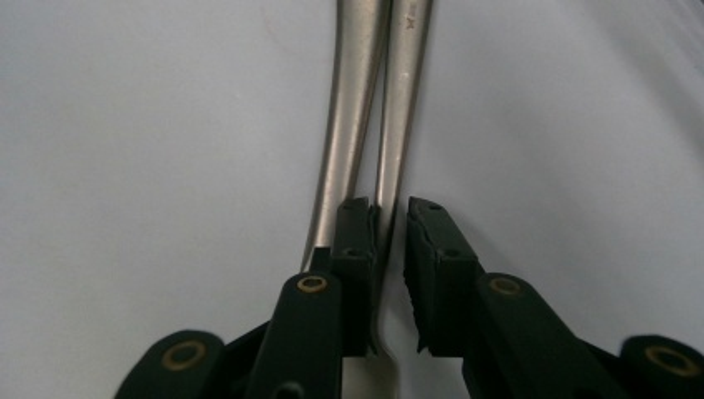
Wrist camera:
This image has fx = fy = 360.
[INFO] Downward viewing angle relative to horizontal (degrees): 87
